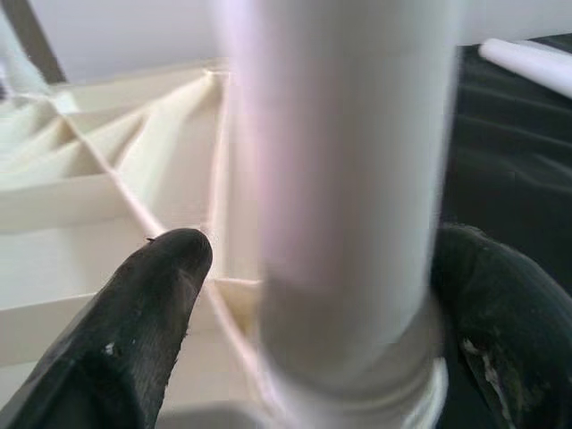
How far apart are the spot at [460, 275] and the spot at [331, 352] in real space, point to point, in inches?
approximately 1.2 inches
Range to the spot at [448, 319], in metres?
approximately 0.079 metres
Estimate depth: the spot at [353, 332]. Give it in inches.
approximately 2.6 inches
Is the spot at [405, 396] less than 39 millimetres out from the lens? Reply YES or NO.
NO
